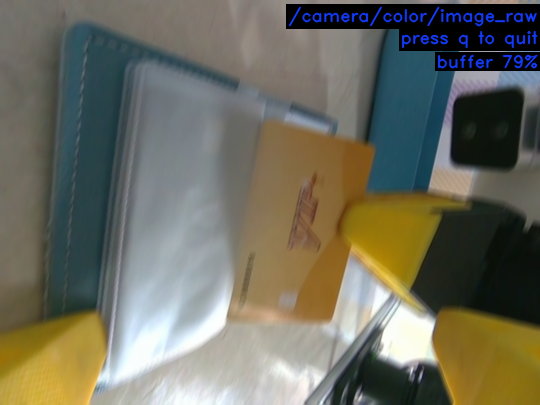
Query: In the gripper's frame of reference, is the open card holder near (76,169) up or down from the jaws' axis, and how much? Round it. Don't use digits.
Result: Two inches up
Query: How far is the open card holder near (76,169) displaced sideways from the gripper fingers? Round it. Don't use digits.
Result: Two inches to the left
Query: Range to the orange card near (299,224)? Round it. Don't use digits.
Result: Six inches
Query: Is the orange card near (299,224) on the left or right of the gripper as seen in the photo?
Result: Right
